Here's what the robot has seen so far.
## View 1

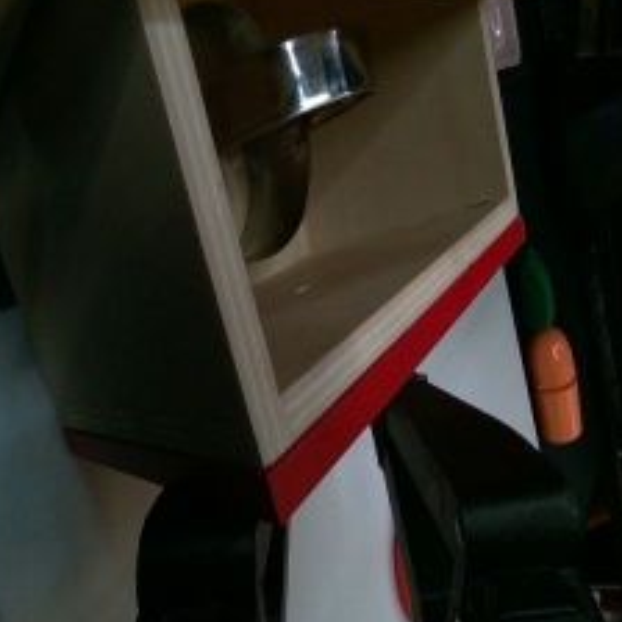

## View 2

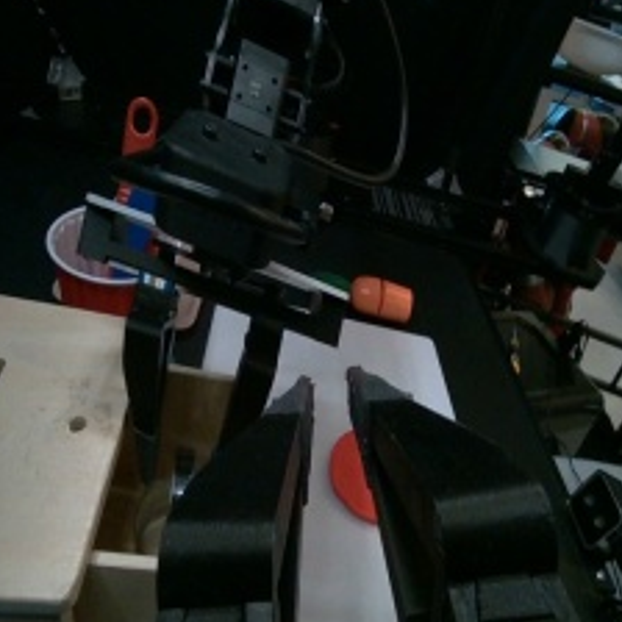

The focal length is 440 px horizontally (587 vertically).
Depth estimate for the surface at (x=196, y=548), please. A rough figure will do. 7 centimeters
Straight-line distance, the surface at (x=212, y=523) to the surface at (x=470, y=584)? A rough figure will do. 4 centimeters
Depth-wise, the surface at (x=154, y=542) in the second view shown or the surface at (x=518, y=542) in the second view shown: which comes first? the surface at (x=518, y=542) in the second view shown
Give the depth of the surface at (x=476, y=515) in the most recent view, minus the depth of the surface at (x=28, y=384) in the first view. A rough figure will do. -6 centimeters
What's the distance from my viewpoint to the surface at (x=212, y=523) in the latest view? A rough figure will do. 7 centimeters
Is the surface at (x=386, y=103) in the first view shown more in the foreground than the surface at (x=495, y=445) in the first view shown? no
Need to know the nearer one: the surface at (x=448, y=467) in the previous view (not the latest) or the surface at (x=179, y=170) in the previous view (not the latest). the surface at (x=179, y=170) in the previous view (not the latest)
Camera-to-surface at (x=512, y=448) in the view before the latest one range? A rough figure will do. 9 centimeters
